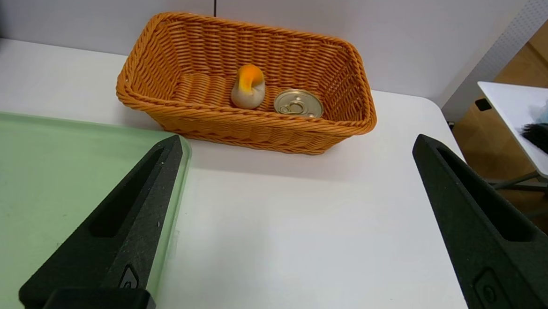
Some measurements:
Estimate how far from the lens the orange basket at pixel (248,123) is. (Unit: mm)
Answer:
329
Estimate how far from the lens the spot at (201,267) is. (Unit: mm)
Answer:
299
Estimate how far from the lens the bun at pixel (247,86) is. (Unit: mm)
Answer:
413
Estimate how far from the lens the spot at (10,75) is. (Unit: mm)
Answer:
428
